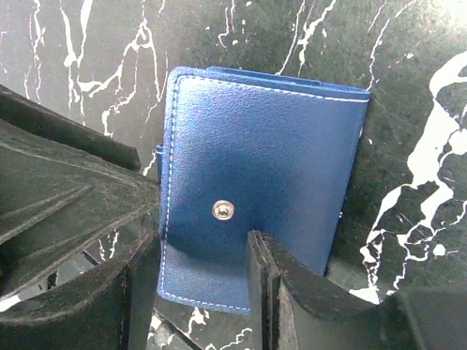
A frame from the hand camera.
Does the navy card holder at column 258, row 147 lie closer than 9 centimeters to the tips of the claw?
Yes.
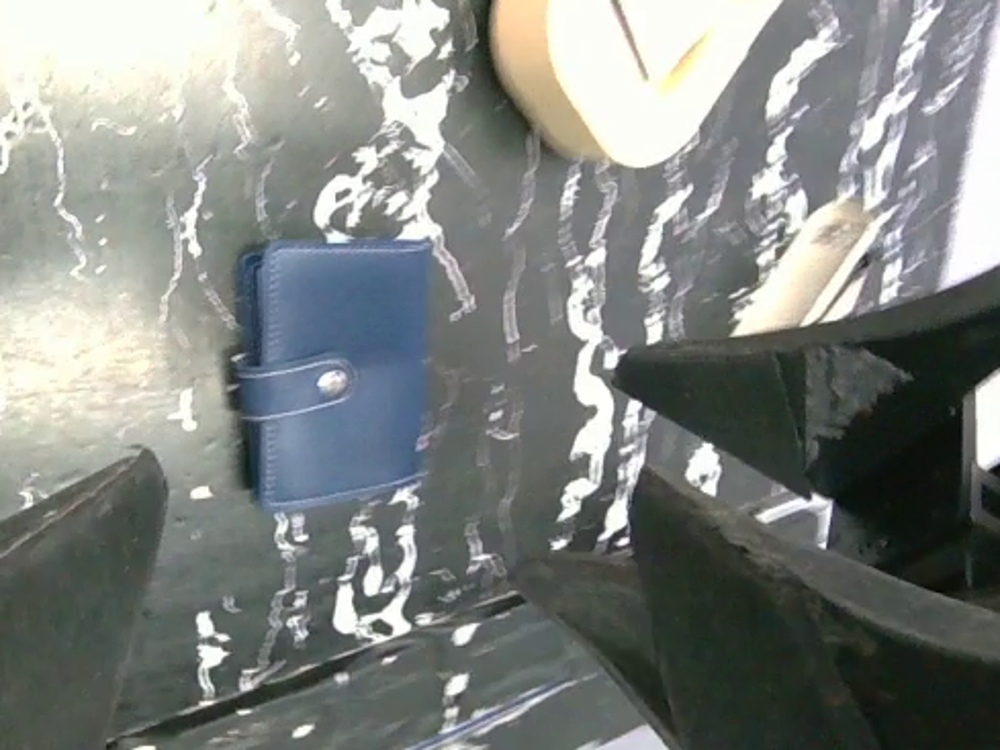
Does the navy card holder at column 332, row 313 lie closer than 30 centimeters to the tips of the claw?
Yes.
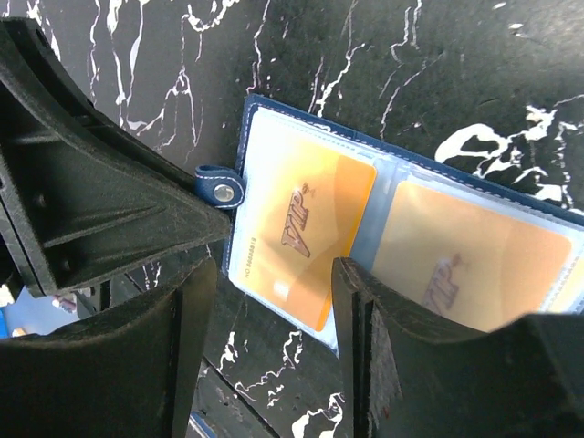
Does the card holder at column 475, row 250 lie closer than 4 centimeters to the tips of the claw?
No.
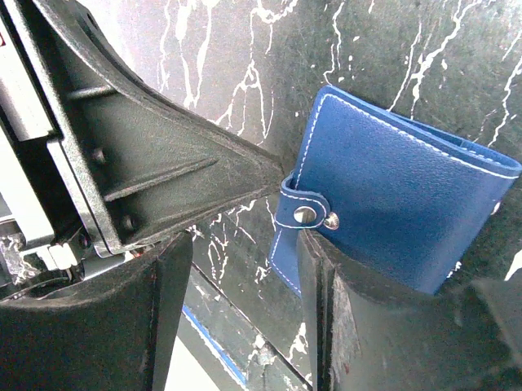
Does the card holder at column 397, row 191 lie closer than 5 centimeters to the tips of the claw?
No.
